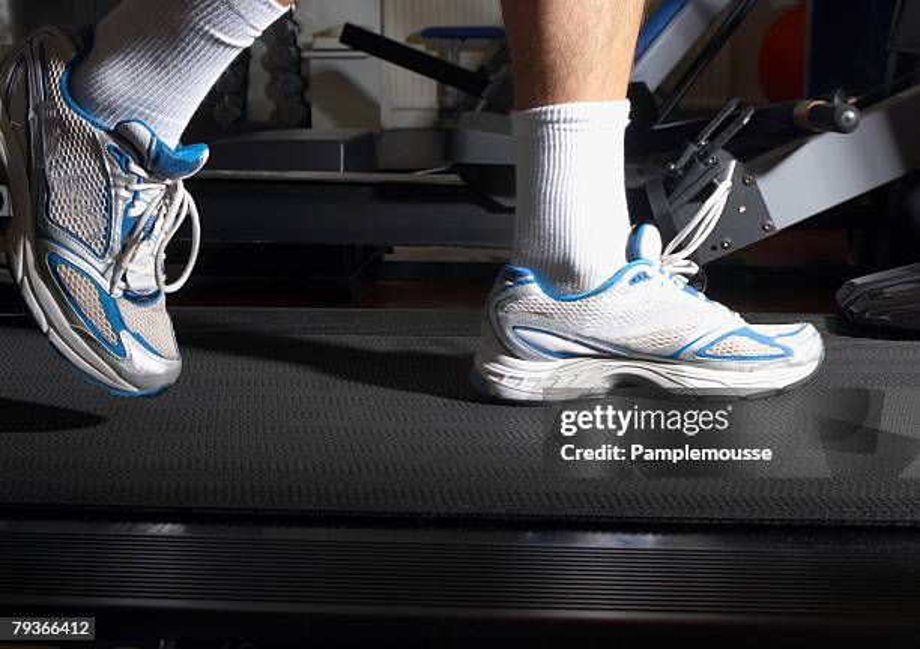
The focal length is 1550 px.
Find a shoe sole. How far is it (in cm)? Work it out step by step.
Pixel: (626, 377)
Endpoints: (472, 377), (809, 377)
Apparent span = 809 − 472 = 337 px
Real span ≈ 29.5 cm
Depth = focal length × real span ÷ apparent span = 1550 × 29.5 ÷ 337 = 135.7 cm
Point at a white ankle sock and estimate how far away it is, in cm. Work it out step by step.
Pixel: (571, 193)
Endpoints: (568, 292), (573, 104)
Apparent span = √((573 − 568)² + (292 − 104)²) = 188 px
Real span ≈ 16.1 cm
Depth = focal length × real span ÷ apparent span = 1550 × 16.1 ÷ 188 = 132.7 cm
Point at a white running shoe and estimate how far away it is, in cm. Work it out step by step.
Pixel: (636, 331)
Endpoints: (483, 334), (817, 331)
Apparent span = √((817 − 483)² + (334 − 331)²) = 334 px
Real span ≈ 29.2 cm
Depth = focal length × real span ÷ apparent span = 1550 × 29.2 ÷ 334 = 135.5 cm
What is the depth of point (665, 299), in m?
1.355
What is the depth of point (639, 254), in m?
1.360
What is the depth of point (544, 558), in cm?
109.3
